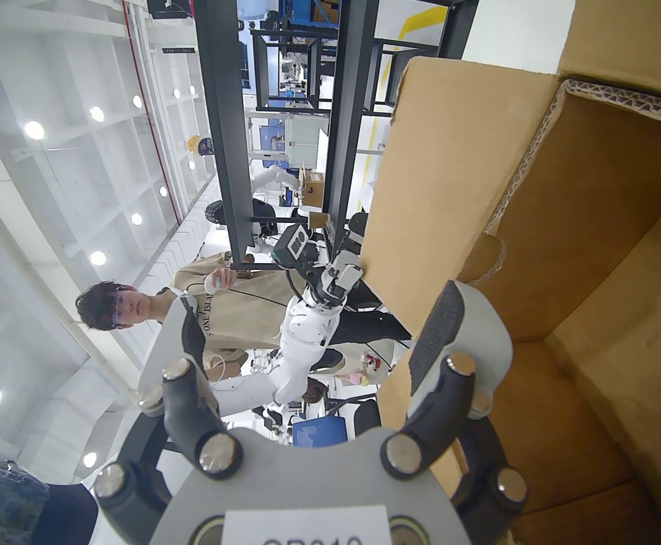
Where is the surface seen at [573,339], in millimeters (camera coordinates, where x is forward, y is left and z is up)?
(244, -251, -70)

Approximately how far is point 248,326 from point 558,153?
92.6 centimetres

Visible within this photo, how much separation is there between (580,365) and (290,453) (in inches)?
12.60

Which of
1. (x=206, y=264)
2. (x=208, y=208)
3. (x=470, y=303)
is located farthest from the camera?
(x=208, y=208)

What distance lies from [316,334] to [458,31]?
0.984 meters

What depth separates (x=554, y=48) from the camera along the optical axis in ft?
0.819

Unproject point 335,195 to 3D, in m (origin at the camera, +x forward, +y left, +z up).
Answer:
(0.758, -0.021, 0.227)

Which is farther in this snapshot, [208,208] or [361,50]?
[208,208]

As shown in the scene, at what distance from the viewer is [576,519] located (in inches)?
6.31

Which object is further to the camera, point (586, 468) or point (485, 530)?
point (586, 468)

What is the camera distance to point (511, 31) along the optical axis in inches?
11.98

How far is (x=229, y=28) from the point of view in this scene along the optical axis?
0.594m

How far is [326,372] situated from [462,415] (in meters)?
1.245

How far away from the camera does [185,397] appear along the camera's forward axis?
6.8 cm

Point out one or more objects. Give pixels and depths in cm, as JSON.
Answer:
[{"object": "cardboard wall", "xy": [568, 248], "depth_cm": 18.3}]

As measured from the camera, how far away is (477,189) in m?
0.164

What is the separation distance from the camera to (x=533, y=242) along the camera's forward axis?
176 millimetres

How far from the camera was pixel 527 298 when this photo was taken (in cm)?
22.0
